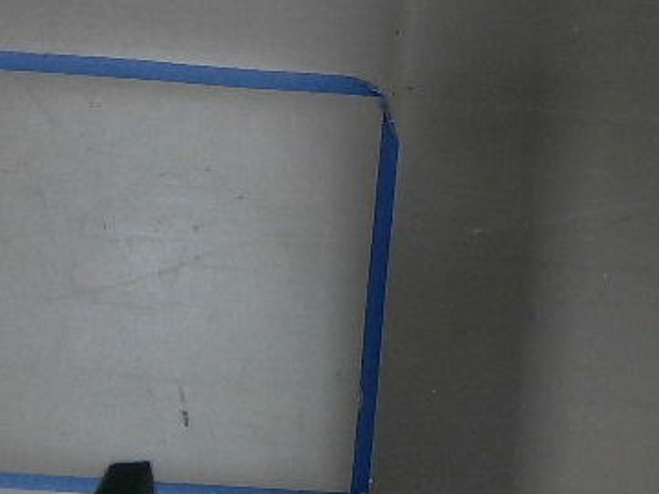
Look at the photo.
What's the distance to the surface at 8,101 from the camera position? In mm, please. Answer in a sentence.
The surface at 8,101 sits about 447 millimeters away.
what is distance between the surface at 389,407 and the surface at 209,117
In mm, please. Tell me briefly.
191 millimeters or so.
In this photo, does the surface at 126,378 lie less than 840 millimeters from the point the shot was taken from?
Yep.
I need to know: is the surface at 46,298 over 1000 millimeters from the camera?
Nope.
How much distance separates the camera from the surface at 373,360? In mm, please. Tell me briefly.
Approximately 481 millimeters.
